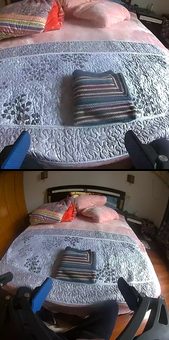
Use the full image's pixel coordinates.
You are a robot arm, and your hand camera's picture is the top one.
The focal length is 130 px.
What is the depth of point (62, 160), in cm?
41.4
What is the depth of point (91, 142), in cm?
46.6
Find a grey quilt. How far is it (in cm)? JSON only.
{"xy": [14, 78], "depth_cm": 65.4}
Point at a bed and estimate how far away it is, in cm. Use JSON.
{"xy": [56, 148], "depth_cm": 44.4}
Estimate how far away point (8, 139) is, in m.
0.44
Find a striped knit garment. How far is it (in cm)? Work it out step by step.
Location: (101, 96)
Opposite edges: (72, 98), (130, 96)
Apparent span = sqrt((130 - 72)**2 + (98 - 96)**2) = 58 px
Real span ~ 24.8 cm
Depth = focal length * real span / apparent span = 130 * 24.8 / 58 = 55.6 cm
